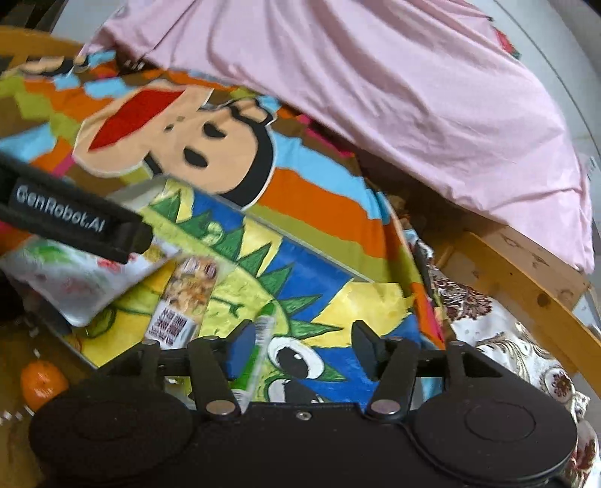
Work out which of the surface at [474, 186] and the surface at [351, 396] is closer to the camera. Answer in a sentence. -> The surface at [351, 396] sits closer.
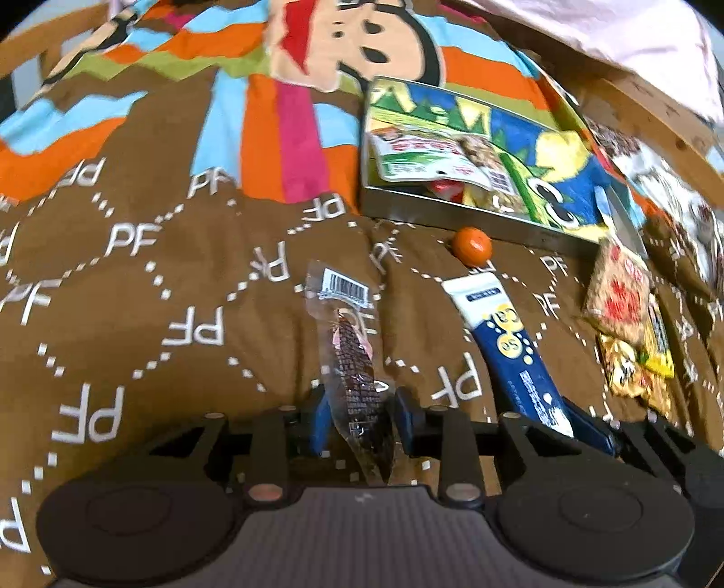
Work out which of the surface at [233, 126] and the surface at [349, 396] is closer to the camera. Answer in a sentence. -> The surface at [349, 396] sits closer.
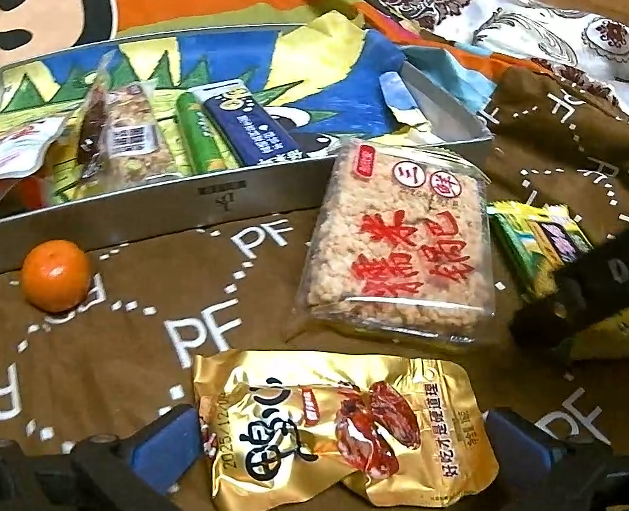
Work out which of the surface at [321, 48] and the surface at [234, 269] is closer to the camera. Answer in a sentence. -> The surface at [234, 269] sits closer.
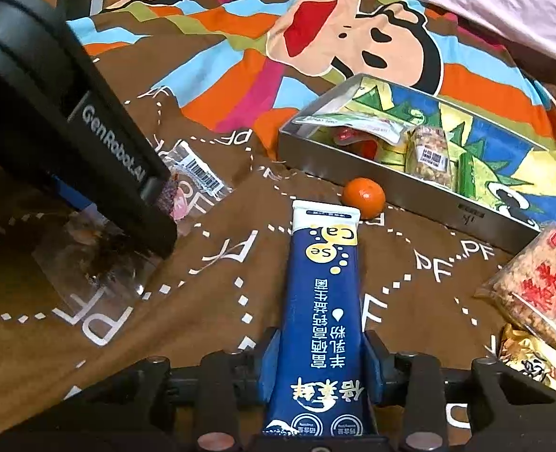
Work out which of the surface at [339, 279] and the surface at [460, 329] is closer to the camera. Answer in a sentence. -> The surface at [339, 279] sits closer.
